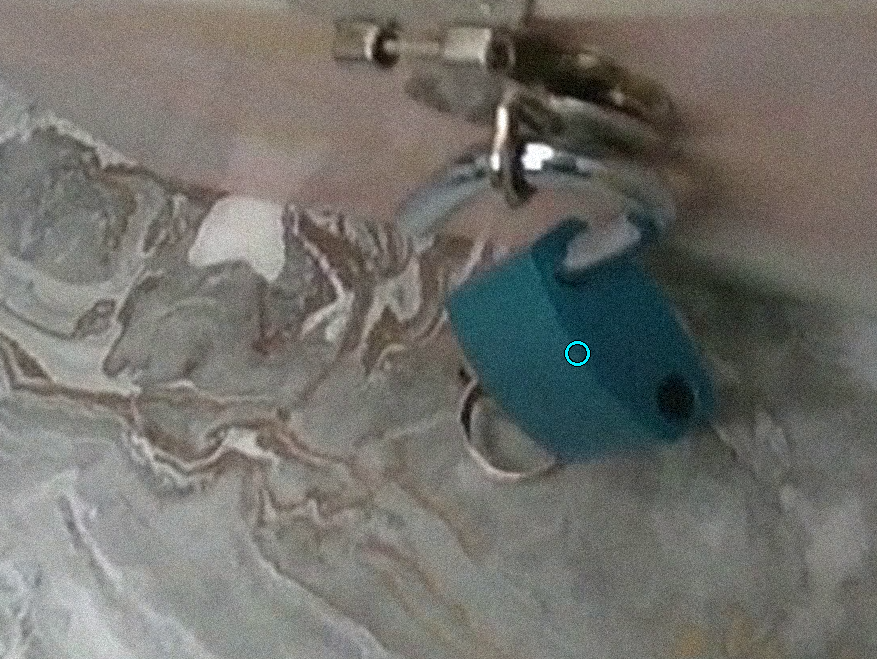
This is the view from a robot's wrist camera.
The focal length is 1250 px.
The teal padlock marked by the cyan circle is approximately 2 cm in width.
